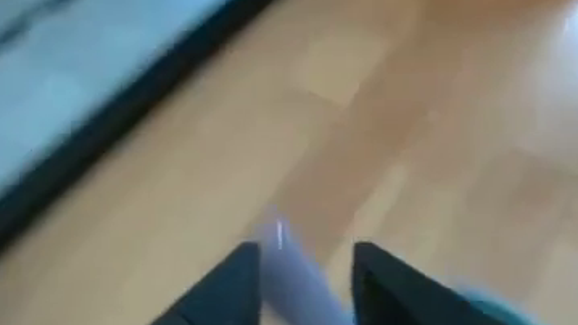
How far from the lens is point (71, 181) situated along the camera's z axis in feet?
0.961

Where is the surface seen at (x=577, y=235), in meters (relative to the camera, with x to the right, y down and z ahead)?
(0.155, 0.040, 0.289)

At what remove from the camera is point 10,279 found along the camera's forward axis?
0.845ft

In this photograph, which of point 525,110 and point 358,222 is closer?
point 358,222

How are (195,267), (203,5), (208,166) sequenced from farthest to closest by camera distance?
(203,5)
(208,166)
(195,267)

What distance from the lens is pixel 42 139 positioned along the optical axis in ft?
4.597

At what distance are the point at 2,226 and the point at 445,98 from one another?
0.276 meters

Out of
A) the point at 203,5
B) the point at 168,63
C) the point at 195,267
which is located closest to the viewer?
the point at 195,267

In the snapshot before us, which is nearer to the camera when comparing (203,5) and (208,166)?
(208,166)

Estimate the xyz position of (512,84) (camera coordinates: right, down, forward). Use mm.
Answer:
(149, -52, 359)

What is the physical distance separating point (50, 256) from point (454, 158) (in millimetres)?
237

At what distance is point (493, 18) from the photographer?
0.401 m

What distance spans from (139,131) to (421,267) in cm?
18.5

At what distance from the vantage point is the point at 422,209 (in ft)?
0.970

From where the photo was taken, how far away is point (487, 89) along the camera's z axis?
35.5 centimetres

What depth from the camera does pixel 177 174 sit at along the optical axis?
303mm

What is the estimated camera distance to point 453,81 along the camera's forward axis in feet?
1.180

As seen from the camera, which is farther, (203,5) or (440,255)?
(203,5)

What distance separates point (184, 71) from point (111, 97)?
0.175ft

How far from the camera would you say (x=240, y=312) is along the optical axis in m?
0.073

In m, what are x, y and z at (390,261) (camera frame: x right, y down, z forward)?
(0.018, 0.018, 0.096)

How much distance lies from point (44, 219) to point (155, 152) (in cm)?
7.4

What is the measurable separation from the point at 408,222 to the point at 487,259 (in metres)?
0.044
